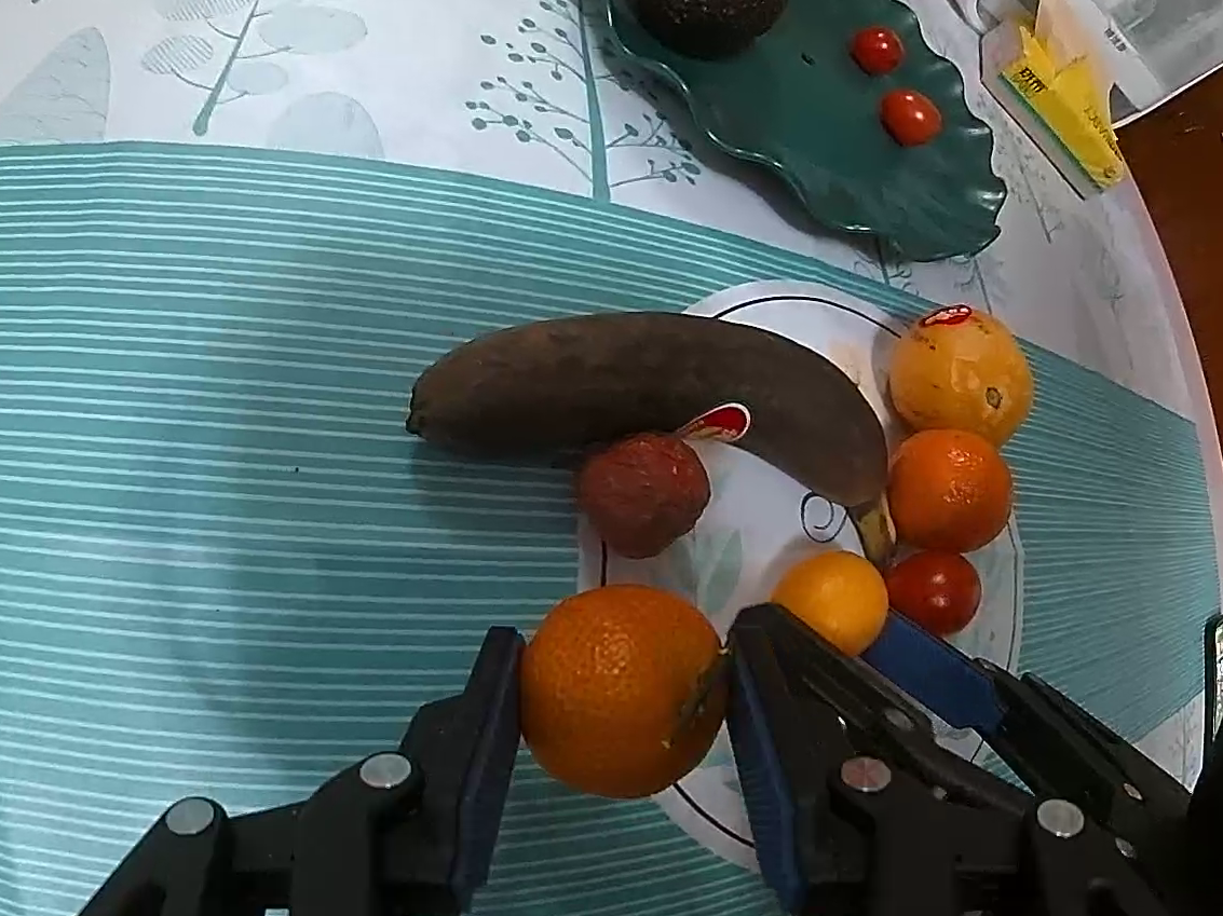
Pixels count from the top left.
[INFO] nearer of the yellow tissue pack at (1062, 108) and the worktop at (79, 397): The worktop
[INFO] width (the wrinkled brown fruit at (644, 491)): 3 centimeters
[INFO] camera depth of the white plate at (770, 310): 22 centimeters
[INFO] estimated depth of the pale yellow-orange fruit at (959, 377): 19 centimeters
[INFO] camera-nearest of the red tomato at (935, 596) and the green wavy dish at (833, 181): The red tomato
